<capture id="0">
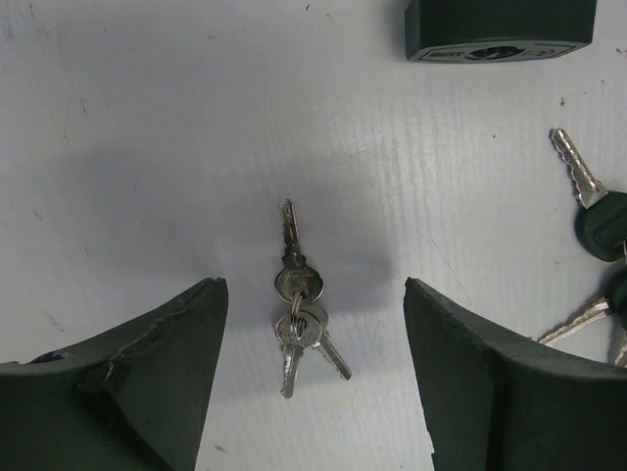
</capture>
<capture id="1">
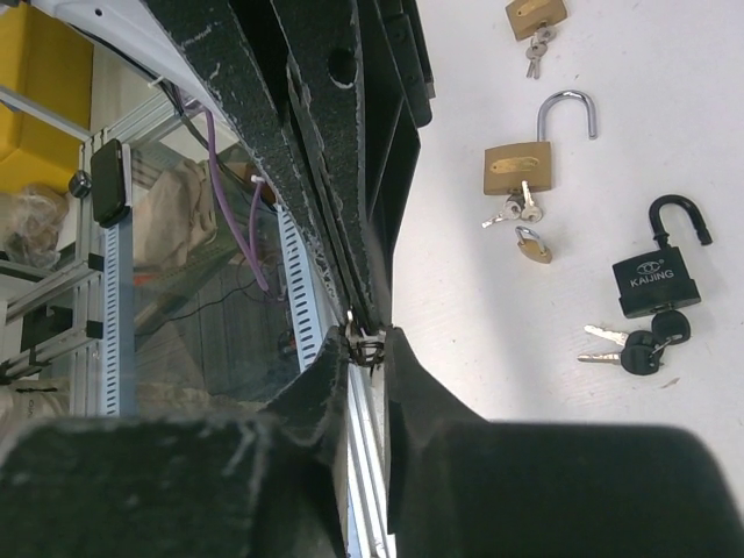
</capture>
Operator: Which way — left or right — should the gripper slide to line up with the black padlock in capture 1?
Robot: right
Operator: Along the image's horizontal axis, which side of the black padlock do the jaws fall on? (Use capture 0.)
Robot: left
